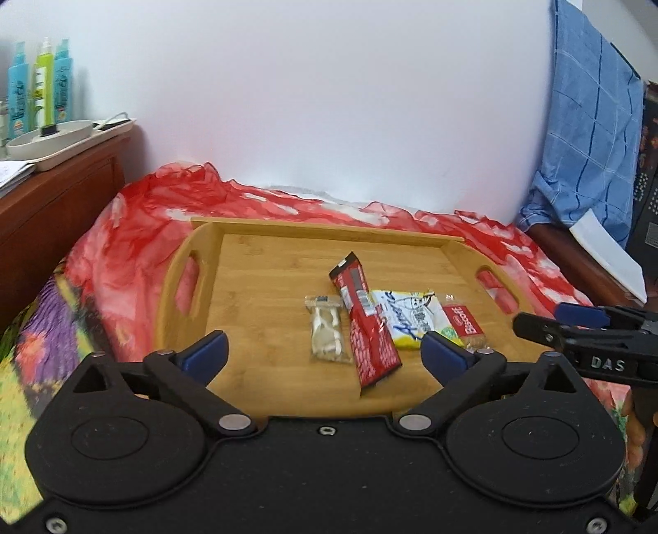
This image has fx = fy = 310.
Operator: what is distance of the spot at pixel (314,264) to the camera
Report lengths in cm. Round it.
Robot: 33
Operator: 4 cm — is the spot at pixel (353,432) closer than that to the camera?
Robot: no
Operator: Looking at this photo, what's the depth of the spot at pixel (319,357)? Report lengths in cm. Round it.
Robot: 23
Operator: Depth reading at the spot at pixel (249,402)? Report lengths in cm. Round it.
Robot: 19
